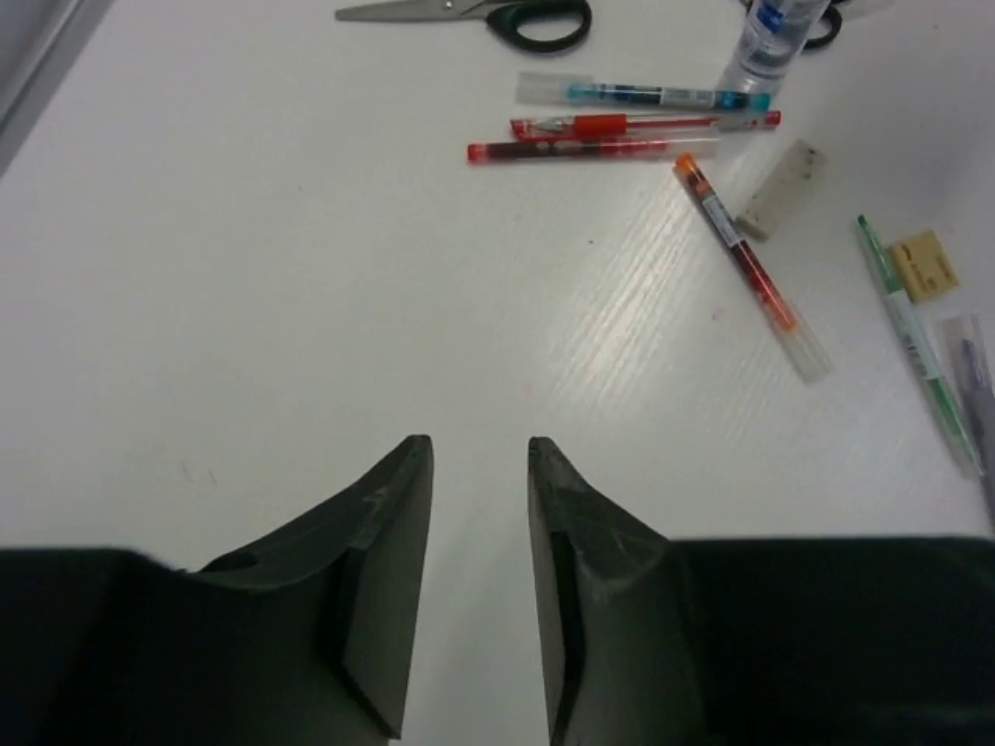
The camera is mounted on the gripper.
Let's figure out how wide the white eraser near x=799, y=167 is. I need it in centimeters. 2.1cm
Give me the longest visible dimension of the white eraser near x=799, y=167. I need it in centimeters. 5.6cm
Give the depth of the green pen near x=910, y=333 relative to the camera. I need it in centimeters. 31.1cm
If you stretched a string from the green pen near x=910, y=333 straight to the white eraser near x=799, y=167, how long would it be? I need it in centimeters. 10.4cm
